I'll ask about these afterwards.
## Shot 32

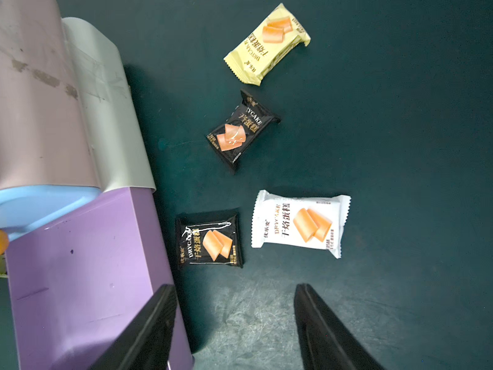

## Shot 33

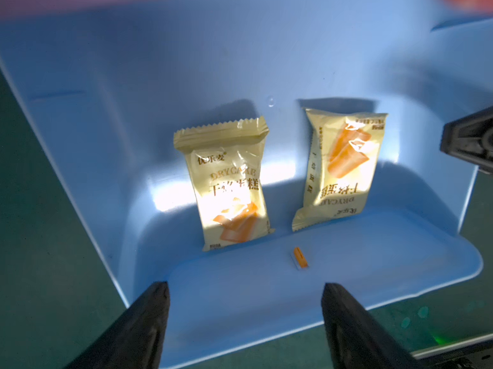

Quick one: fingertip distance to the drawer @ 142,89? It measures 13.5 centimeters.
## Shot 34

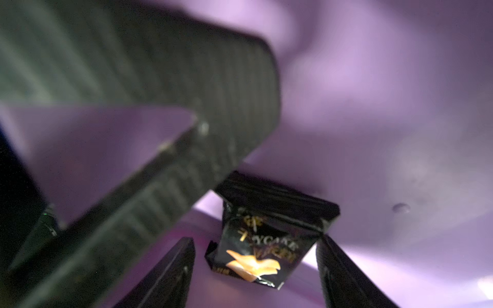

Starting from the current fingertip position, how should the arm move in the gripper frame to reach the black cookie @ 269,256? 0.7 centimeters to the right, 0.3 centimeters down and 0.0 centimeters forward.
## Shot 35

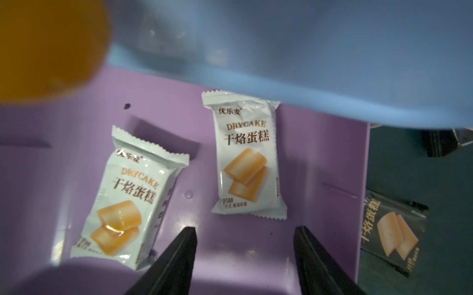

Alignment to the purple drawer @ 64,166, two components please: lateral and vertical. Slide 13.5 centimeters to the left and 2.0 centimeters up.
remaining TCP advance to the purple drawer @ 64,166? 4.1 centimeters forward.
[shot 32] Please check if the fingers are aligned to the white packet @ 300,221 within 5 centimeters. No.
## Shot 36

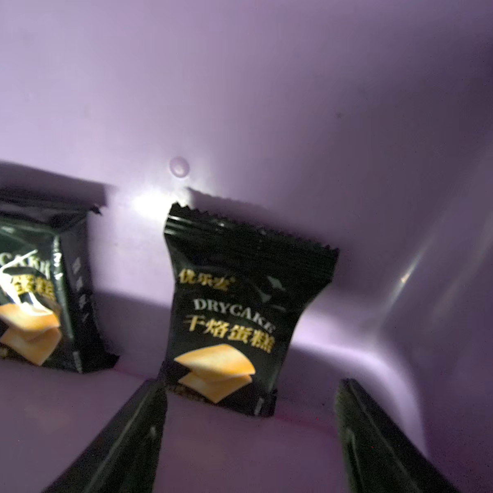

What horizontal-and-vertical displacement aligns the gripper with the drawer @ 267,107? Go 0.4 centimeters to the right and 8.5 centimeters up.
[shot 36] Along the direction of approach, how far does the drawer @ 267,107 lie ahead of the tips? It's 3.7 centimeters.
